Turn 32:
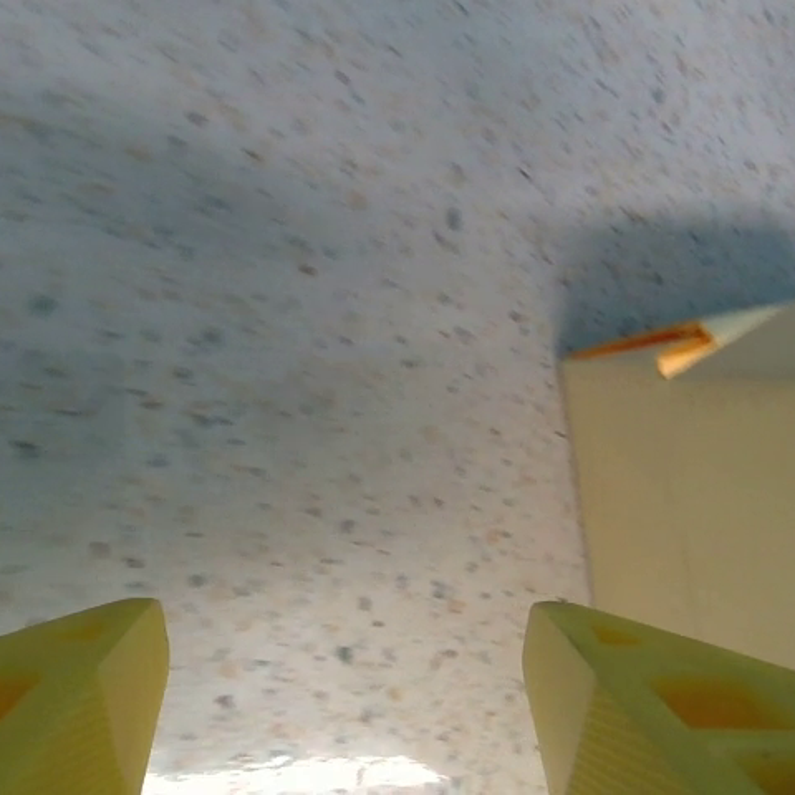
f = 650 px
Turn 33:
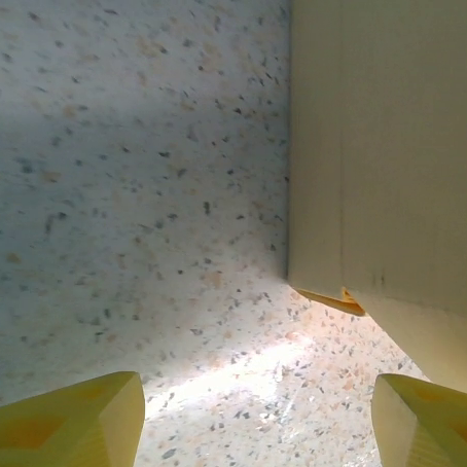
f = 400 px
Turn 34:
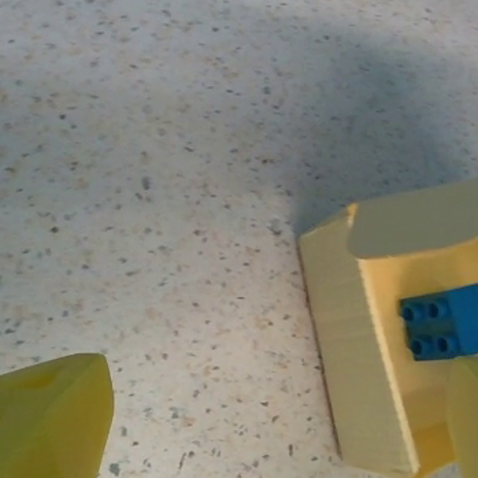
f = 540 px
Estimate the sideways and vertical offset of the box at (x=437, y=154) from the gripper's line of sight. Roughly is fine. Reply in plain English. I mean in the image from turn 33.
The gripper is lined up with the box at (x=437, y=154) once it moves 0.04 meters to the right and 0.05 meters up.

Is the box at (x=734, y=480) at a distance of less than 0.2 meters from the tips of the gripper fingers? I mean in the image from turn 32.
Yes.

